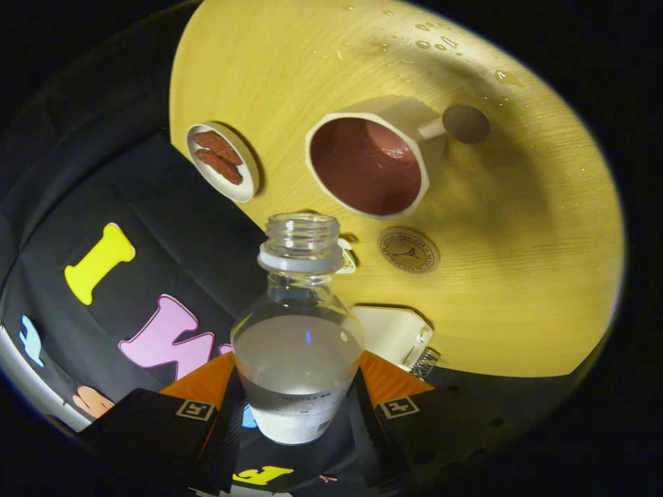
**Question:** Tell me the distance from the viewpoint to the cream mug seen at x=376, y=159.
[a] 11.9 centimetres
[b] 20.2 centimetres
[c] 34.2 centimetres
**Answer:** [b]

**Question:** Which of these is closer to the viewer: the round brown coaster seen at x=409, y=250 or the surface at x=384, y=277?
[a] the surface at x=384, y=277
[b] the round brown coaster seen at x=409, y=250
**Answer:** [b]

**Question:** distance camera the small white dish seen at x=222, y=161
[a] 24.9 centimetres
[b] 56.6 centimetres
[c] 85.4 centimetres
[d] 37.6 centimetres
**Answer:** [d]

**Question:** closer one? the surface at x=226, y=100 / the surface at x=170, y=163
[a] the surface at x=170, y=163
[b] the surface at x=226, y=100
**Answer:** [b]

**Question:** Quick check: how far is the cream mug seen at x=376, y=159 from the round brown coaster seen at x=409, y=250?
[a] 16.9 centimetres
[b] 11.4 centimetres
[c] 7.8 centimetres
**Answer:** [a]

